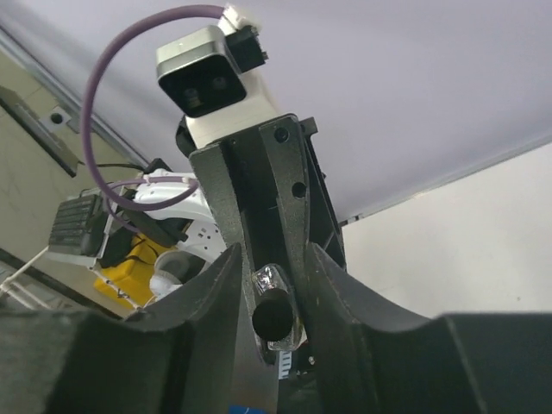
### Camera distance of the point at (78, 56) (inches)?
about 26.1 inches

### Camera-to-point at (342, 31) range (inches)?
about 23.7 inches

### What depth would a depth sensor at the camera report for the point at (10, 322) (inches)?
about 1.3 inches

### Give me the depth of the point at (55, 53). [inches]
about 26.0 inches

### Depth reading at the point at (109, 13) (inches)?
about 23.7 inches

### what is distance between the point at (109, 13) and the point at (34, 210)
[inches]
about 90.7 inches

